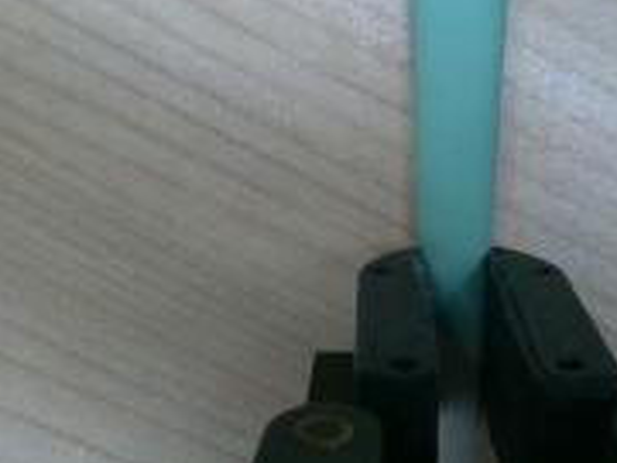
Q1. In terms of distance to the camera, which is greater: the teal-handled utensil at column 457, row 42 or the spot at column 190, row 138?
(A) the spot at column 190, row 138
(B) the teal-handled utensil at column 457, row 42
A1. A

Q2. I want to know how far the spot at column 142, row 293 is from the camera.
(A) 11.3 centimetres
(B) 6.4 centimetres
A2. A

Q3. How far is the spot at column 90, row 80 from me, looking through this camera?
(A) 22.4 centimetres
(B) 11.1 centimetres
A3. B

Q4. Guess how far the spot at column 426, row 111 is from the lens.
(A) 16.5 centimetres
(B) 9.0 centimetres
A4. B

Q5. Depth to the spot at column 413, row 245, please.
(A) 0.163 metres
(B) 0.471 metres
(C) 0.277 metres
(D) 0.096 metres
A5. D

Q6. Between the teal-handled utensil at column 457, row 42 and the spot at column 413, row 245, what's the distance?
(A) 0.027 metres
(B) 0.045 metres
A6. A

